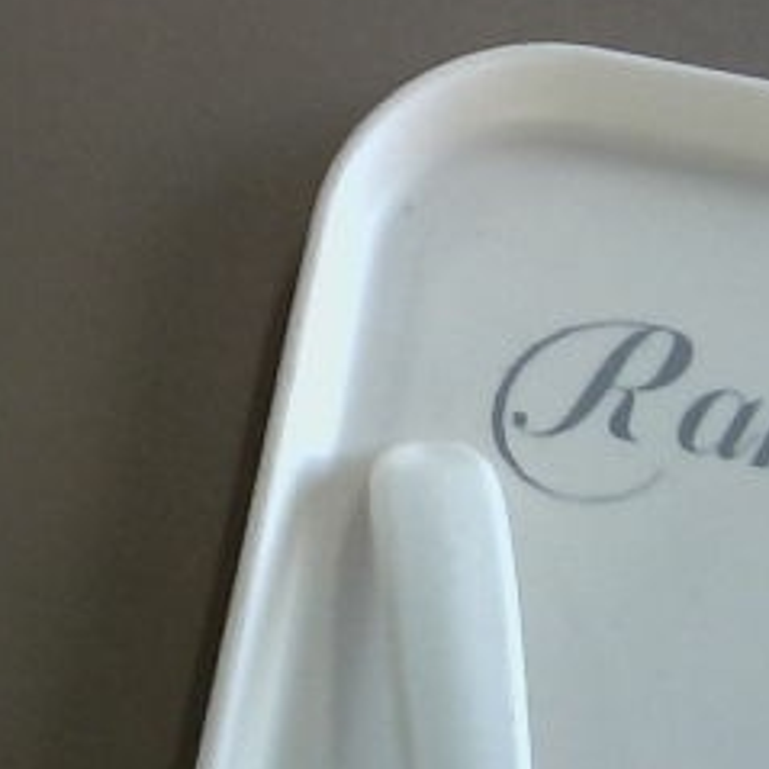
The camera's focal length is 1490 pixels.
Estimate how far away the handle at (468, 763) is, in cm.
19.4
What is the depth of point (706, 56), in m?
0.229
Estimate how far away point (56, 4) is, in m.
0.227
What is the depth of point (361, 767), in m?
0.187
